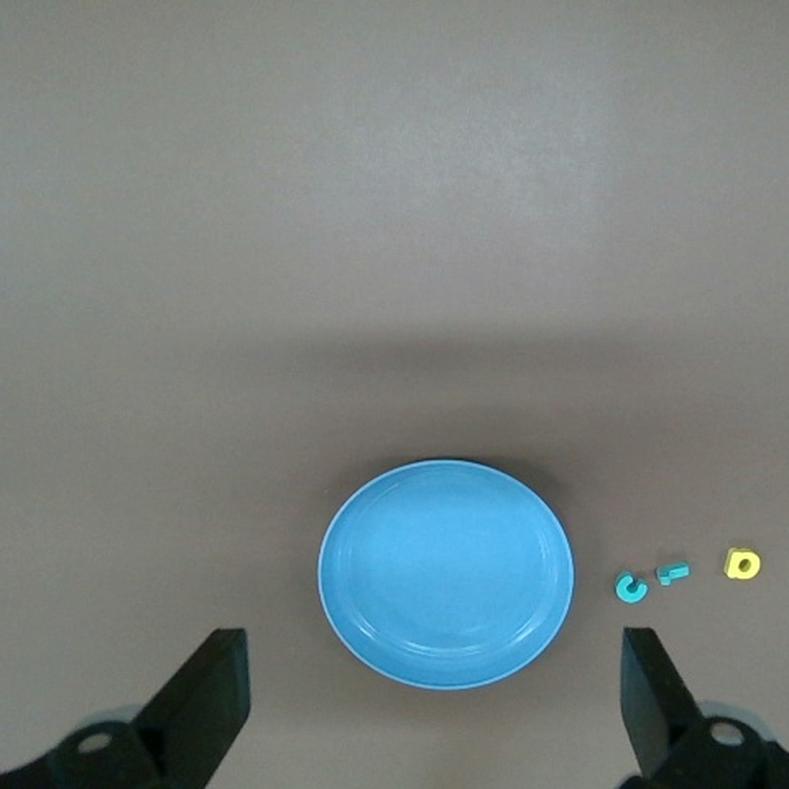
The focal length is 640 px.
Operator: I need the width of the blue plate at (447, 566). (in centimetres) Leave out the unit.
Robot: 19.7
